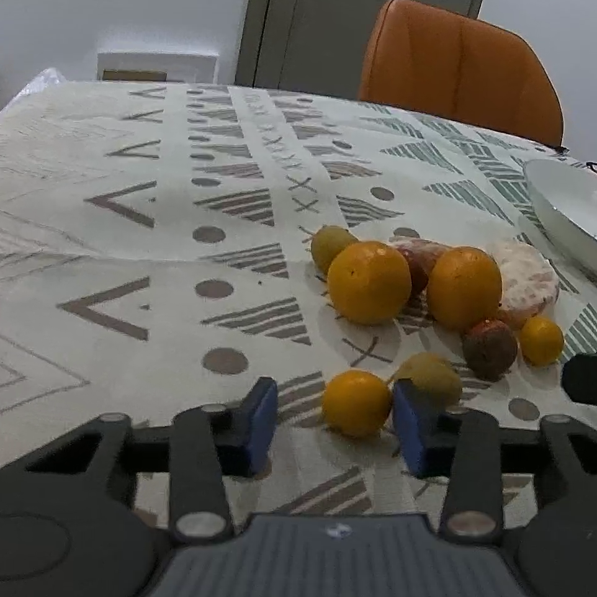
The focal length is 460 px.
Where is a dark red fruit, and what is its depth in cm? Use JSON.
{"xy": [489, 349], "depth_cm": 20.0}
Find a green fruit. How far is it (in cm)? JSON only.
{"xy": [431, 373], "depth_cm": 17.1}
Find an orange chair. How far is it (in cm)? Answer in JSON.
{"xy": [459, 70], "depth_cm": 83.3}
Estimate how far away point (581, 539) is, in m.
0.051
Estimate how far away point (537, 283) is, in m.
0.256
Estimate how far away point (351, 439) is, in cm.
16.5
